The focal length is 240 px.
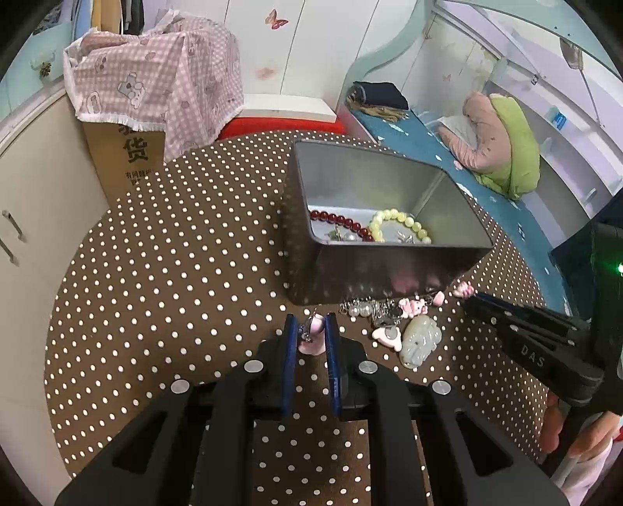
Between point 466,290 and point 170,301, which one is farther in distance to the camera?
point 466,290

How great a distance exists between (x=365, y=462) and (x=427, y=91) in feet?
6.475

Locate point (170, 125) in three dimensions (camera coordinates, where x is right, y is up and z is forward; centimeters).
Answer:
(-41.5, 39.5, 53.1)

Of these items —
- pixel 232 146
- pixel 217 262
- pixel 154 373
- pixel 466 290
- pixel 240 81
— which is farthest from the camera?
pixel 240 81

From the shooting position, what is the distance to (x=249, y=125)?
102.7 centimetres

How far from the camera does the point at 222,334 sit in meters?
0.139

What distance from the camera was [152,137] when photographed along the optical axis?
2.011ft

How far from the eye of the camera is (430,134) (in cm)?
128.3

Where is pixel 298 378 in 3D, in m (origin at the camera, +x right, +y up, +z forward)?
(-0.008, -0.072, 0.134)

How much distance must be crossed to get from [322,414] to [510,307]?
17.7 centimetres

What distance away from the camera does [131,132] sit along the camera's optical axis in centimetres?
56.4

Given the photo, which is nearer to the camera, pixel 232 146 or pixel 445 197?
pixel 445 197

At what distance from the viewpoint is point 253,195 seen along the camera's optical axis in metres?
0.212

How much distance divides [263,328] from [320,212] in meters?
0.116

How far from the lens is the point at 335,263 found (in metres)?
0.123

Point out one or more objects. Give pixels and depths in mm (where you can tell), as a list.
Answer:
- yellow-green bead bracelet [408,223]
- grey metal tin [374,269]: 134 mm
- pale jade pendant [421,345]: 155 mm
- red bead bracelet [343,224]
- pink charm [317,335]: 133 mm
- green-pink plush [502,144]: 900 mm

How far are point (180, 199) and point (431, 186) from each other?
0.237 metres

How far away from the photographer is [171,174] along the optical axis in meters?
0.208
